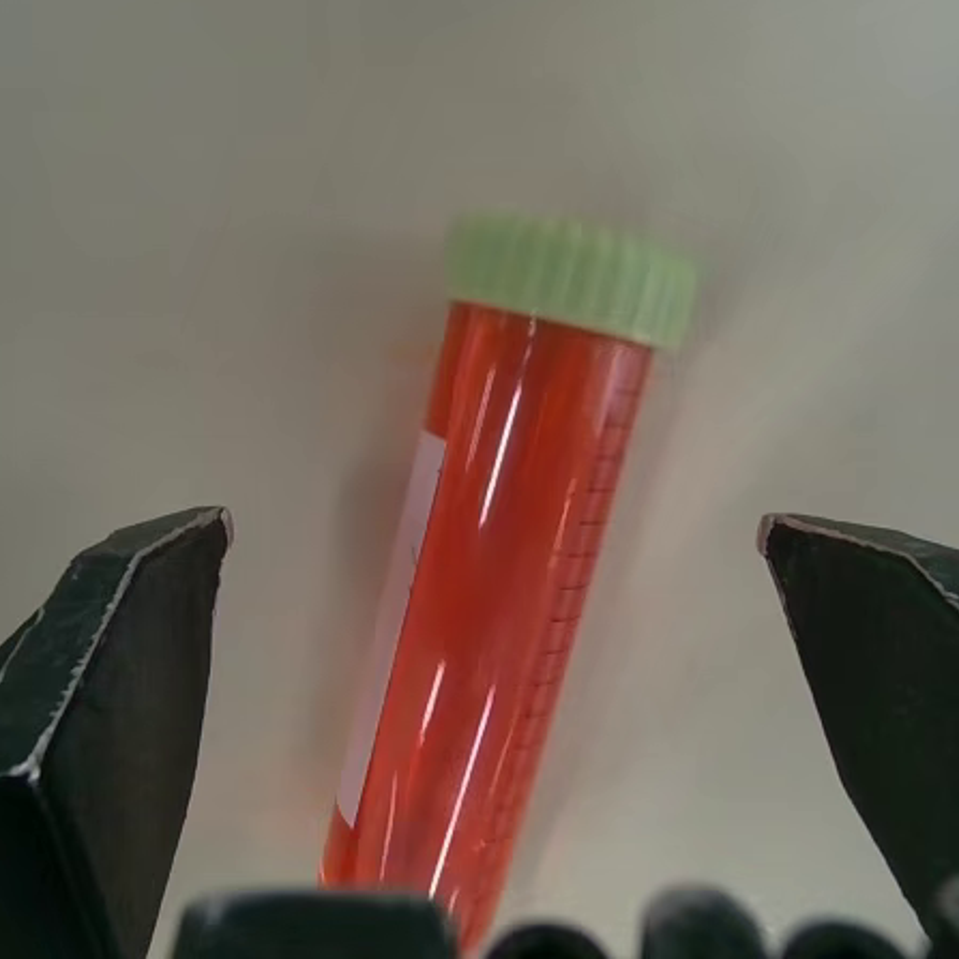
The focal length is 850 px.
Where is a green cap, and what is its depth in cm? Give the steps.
Location: (561, 271)
Edge pixels: (448, 244), (692, 302)
Span in pixels = sqrt((692 - 448)^2 + (302 - 244)^2) = 251 px
True span ≈ 3.5 cm
Depth = focal length * true span / span in pixels = 850 * 3.5 / 251 = 11.9 cm
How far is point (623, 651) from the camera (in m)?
0.139
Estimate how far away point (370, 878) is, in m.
0.127
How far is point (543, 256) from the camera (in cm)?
11.0
